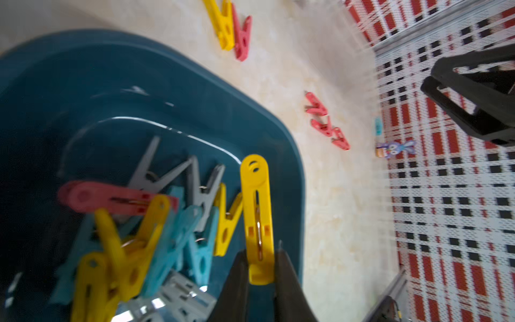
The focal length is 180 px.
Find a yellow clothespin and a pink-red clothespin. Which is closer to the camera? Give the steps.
Yellow clothespin: at (253, 168), depth ~ 8.3 cm
Pink-red clothespin: at (340, 142), depth ~ 34.6 cm
Comparison: 8.3 < 34.6
Closer: yellow clothespin
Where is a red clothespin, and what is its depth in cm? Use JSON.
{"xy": [242, 34], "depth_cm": 19.6}
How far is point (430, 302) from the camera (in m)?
0.539
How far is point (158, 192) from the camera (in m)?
0.129
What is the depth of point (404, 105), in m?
0.634
